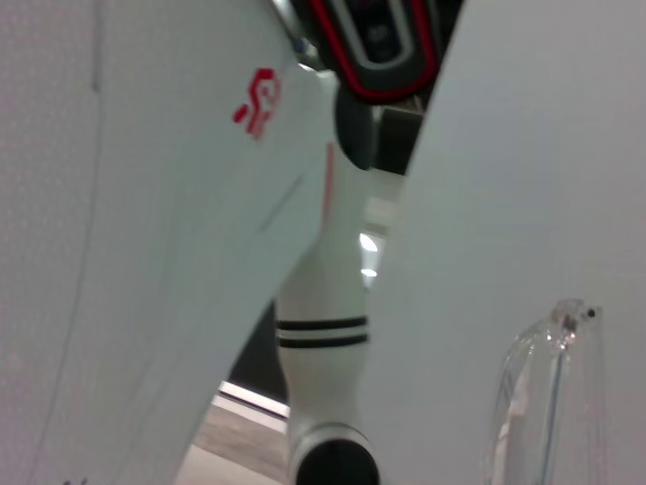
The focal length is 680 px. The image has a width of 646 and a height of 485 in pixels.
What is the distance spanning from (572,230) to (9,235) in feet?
2.458

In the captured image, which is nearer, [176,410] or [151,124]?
[151,124]

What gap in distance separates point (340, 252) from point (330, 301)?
35 millimetres

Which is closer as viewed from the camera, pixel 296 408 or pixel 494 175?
pixel 296 408

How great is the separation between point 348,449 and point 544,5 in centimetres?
69.8

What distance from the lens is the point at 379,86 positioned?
1.062 feet

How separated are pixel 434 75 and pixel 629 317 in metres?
0.580

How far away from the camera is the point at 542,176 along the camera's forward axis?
2.815 feet

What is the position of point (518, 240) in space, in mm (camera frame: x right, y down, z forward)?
(242, -2, 844)

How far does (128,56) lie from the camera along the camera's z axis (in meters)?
0.210

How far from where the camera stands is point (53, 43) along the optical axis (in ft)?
0.615

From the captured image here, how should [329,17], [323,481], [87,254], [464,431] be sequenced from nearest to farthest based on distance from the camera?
1. [87,254]
2. [329,17]
3. [323,481]
4. [464,431]

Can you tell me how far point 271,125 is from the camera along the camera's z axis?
0.970 ft

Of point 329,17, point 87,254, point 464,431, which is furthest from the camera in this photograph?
point 464,431

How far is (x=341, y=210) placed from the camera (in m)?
0.460

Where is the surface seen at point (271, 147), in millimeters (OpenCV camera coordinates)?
(-23, -43, 310)

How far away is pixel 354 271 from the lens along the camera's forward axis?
474mm

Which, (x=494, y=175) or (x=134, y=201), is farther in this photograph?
(x=494, y=175)

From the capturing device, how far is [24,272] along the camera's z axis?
201 millimetres

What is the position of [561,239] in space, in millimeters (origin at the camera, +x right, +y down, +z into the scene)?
(290, -3, 832)

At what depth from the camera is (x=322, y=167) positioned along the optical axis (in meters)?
0.405

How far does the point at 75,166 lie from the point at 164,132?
0.037m

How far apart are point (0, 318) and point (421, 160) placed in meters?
0.752
